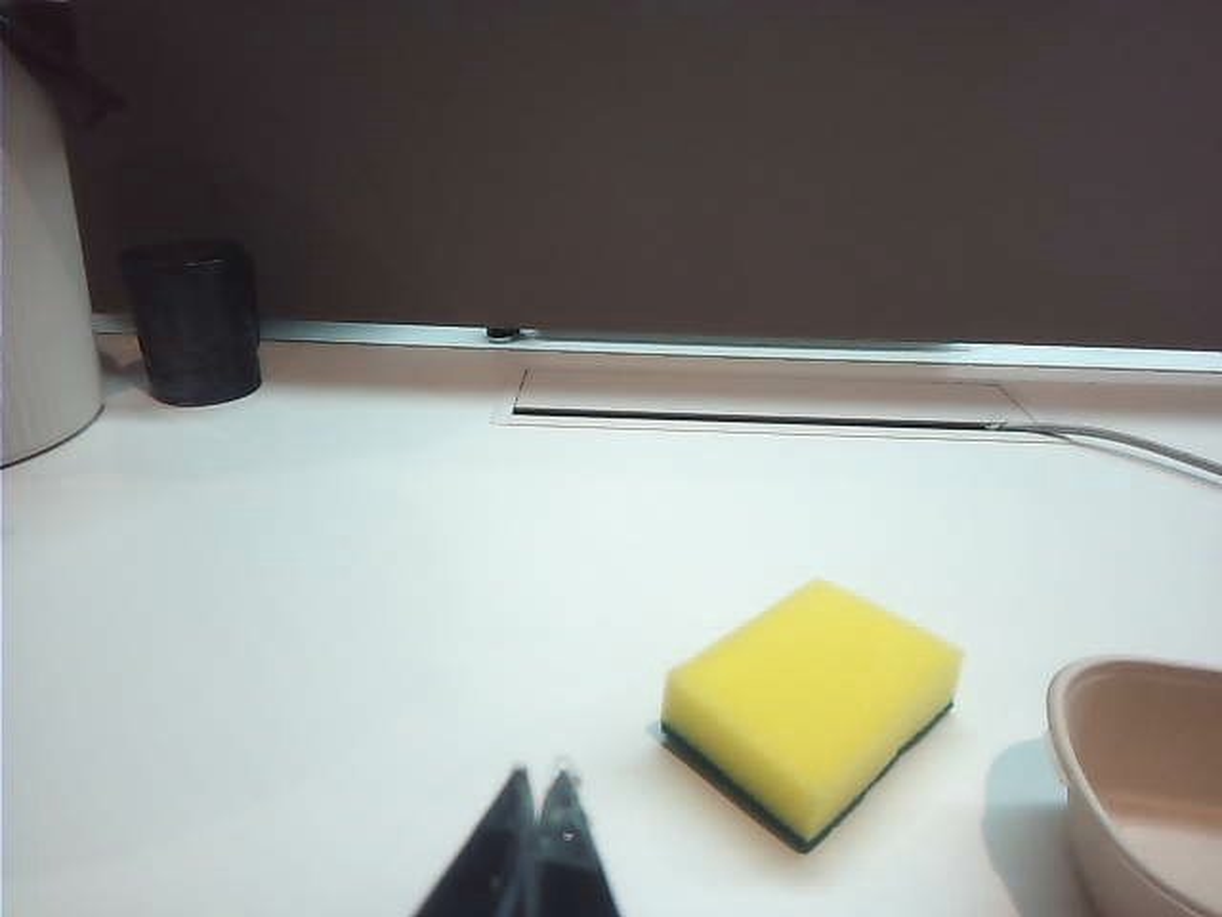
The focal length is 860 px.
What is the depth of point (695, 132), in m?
0.646
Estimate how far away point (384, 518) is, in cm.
47.7
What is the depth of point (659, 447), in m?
0.568
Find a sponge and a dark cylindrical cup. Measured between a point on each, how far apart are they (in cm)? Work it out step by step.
Sponge: at (795, 711), depth: about 30.4 cm
Dark cylindrical cup: at (193, 287), depth: about 57.9 cm
Difference in the image plane: about 40.2 cm
Depth difference = 57.9 - 30.4 = 27.5 cm
Distance = sqrt(difference in the image plane^2 + depth difference^2) = sqrt(40.2^2 + 27.5^2) = 48.7 cm
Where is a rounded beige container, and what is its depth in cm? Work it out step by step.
Position in the image: (52, 381)
Edge pixels: (50, 104), (50, 446)
Apparent span = 446 - 104 = 342 px
True span: about 19.9 cm
Depth = focal length * true span / apparent span = 860 * 19.9 / 342 = 50.0 cm
